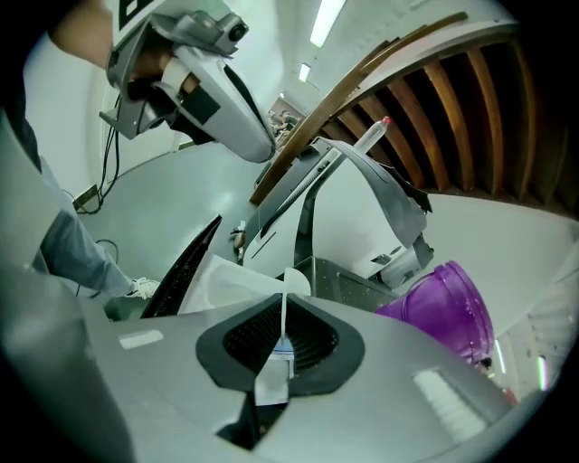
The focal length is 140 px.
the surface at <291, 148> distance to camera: 130.9cm.
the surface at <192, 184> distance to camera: 131.1cm.
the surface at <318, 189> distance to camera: 49.0cm.
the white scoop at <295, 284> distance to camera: 11.9cm.
